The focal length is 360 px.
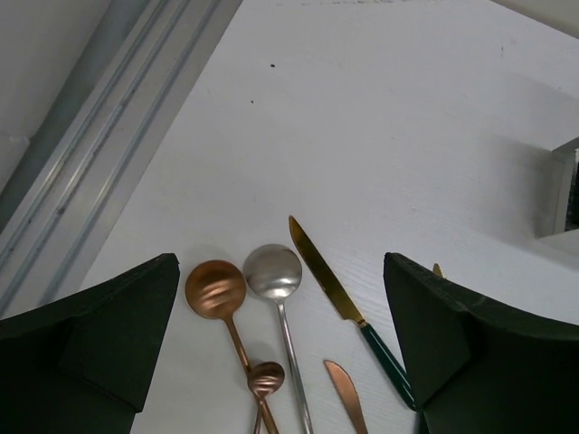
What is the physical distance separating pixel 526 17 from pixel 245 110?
1.222 ft

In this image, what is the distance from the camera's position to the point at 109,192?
0.328 m

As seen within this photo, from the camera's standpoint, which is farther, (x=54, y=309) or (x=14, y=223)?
(x=14, y=223)

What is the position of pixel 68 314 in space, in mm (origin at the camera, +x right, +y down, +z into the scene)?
(-53, 22, 83)

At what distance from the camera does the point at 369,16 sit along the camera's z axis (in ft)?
1.316

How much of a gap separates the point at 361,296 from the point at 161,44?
0.332 metres

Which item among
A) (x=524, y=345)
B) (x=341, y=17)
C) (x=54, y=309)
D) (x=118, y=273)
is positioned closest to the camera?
(x=524, y=345)

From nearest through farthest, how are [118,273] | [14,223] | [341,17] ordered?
[118,273] → [14,223] → [341,17]

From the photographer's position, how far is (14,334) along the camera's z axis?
68 millimetres

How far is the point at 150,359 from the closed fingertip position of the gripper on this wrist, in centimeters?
6.0

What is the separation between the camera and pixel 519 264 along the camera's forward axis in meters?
0.346

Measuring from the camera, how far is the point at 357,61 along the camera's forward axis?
38.4cm

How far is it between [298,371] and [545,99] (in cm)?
40.6

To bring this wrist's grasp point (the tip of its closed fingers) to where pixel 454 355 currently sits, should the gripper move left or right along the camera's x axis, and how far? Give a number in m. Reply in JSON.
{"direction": "right", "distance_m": 0.044}

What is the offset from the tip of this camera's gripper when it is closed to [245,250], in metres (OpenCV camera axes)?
(-0.035, 0.009, 0.166)

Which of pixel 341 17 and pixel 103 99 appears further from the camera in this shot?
pixel 341 17

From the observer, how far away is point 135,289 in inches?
4.27

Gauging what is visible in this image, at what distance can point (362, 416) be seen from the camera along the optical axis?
0.953 ft

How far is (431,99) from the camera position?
38.3 centimetres

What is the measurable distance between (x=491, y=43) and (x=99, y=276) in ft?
1.601

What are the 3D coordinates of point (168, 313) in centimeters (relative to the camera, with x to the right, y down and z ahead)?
(-4.8, 3.6, 13.8)

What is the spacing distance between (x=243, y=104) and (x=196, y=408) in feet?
0.908

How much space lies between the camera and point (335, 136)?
356 mm

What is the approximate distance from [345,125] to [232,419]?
0.287 metres

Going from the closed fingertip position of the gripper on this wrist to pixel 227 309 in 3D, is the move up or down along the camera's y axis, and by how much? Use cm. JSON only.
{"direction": "down", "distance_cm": 5.5}

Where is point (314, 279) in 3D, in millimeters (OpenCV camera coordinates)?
(20, 52, 317)
